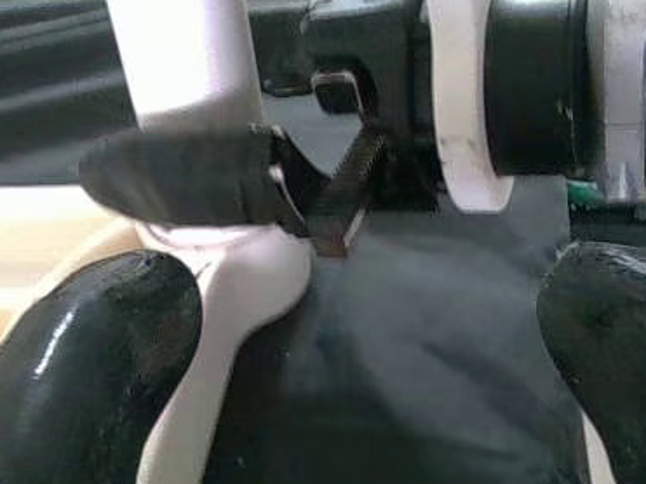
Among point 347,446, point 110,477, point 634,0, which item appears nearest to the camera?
point 110,477

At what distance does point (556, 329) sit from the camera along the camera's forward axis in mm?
94

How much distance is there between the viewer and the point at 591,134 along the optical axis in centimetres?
16.2

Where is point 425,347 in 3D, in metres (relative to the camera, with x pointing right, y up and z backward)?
(0.031, -0.032, -0.213)

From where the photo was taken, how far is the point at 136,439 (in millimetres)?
79

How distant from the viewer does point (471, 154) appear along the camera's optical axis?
0.167 m

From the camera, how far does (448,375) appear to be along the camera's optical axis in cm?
20.5

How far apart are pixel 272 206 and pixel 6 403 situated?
0.114m

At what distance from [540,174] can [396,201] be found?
37 mm

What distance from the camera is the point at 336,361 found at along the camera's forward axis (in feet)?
0.701

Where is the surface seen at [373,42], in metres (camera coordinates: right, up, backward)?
(0.012, 0.046, -0.164)

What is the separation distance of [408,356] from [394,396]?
1.5cm

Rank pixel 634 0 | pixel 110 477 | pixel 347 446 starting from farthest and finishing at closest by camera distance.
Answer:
pixel 347 446
pixel 634 0
pixel 110 477

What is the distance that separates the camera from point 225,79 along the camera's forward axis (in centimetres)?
19.5

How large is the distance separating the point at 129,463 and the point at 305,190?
105 mm

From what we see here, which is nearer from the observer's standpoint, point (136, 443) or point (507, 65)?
point (136, 443)

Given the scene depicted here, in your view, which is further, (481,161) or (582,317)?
(481,161)

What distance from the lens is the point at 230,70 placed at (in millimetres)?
194

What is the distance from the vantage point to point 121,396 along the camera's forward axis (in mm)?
74

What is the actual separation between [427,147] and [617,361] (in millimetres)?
99

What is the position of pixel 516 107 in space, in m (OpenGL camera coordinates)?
(0.043, 0.030, -0.160)

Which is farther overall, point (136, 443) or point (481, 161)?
point (481, 161)
